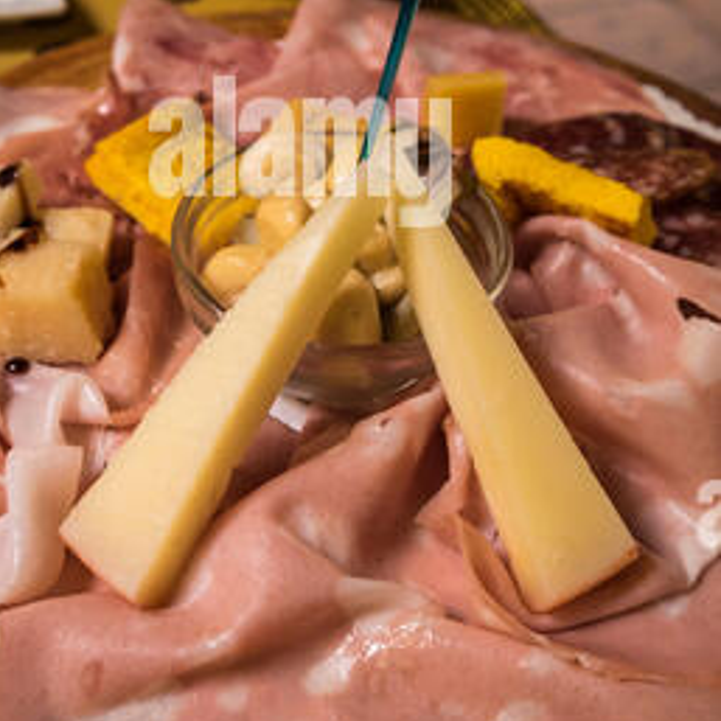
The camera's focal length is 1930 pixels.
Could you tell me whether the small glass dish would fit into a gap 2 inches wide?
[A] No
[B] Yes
[A] No
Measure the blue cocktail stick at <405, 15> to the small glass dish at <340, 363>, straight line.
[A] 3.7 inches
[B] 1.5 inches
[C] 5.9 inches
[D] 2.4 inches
[A] 3.7 inches
